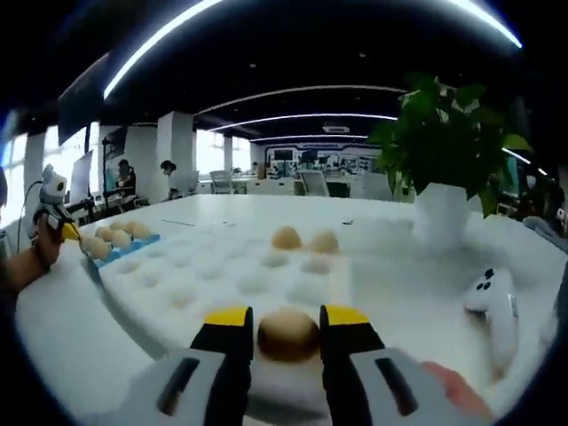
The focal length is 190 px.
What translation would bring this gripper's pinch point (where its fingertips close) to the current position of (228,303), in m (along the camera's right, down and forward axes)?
(-0.061, 0.015, 0.014)

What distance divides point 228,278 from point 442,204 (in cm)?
36.1

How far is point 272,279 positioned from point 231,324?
10.2cm

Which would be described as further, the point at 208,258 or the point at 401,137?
the point at 401,137

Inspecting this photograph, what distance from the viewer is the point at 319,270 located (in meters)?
0.192

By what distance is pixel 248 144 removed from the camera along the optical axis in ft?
19.021

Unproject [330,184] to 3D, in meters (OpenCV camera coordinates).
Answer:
(0.591, -0.497, 2.457)

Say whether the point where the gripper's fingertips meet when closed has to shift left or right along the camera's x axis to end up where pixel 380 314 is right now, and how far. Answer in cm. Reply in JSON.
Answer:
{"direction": "right", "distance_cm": 8.0}

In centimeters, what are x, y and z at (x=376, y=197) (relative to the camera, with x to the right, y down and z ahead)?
(88.7, -23.1, 169.2)

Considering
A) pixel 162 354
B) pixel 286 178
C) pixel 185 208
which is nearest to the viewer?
pixel 162 354

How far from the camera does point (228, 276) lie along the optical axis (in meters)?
0.183

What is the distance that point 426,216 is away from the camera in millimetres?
292

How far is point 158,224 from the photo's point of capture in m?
0.488

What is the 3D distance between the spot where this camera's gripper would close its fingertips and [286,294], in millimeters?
33

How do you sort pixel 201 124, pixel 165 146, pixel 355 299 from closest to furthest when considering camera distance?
pixel 355 299 → pixel 165 146 → pixel 201 124

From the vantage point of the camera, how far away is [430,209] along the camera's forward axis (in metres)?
0.277

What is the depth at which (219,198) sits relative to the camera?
3.122ft

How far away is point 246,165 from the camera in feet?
19.009

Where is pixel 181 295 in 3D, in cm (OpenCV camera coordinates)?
(-9.9, 7.0, 14.6)

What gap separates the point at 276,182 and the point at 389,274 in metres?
2.622

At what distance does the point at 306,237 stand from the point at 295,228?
63 millimetres

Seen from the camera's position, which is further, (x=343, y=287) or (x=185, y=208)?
(x=185, y=208)

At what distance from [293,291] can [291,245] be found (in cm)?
9.0

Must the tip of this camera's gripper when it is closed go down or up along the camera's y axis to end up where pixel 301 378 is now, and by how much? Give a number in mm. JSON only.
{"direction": "down", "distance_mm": 42}

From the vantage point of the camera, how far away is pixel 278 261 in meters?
0.214

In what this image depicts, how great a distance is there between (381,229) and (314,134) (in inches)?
230.19

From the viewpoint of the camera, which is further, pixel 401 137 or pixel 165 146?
pixel 165 146
